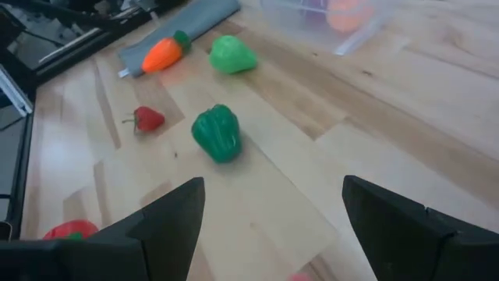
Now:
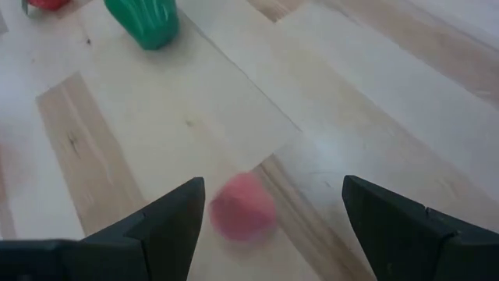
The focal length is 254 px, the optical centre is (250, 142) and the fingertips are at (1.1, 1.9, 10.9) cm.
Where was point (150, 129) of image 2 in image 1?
[223, 230]
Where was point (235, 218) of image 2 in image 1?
out of view
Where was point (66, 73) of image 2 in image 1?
[161, 180]
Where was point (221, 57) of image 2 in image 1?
[275, 170]
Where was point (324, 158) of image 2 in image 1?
[360, 256]
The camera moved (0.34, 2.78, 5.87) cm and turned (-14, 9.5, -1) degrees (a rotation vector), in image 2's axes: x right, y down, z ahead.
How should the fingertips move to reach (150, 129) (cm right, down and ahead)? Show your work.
Same point in image 1: (223, 230)
Lens distortion: small
Corrected for the turn = (223, 230) rotated by (14, -9.5, 1) degrees = (181, 165)
Disparity in y = 165 − 129 = 36 px
Pixels from centre = 165 − 142 = 23 px
Depth = (focal length × move down − pixels from centre × move ahead) ÷ disparity = (254 × 2.78 − 23 × 5.87) ÷ 36 = (706.12 − 135.01) ÷ 36 = 571.11 ÷ 36 = 15.9 cm
Right of the camera = (x − centre x) × depth ÷ focal length = (150 − 250) × 15.9 ÷ 254 = -6.3 cm
Down from the camera = (y − centre y) × depth ÷ focal length = (129 − 142) × 15.9 ÷ 254 = -0.8 cm
Offset = (right, down, depth) − fingertips = (-6.3, -0.8, 15.9) − (1.1, 1.9, 10.9) = (-7.4, -2.7, 5.0) cm
If I closed now, would that point be between the fingertips? no
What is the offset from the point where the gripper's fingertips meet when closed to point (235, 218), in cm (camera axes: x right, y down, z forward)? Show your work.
Same point in image 1: out of view, so can't triangulate
Estimated depth ≈ 11.6 cm
Right of the camera = (x − centre x) × depth ÷ focal length = (235 − 250) × 11.6 ÷ 254 = -0.7 cm
Down from the camera = (y − centre y) × depth ÷ focal length = (218 − 142) × 11.6 ÷ 254 = 3.5 cm
Offset = (right, down, depth) − fingertips = (-0.7, 3.5, 11.6) − (1.1, 1.9, 10.9) = (-1.8, 1.6, 0.7) cm
If I closed now, would that point be between the fingertips? maybe
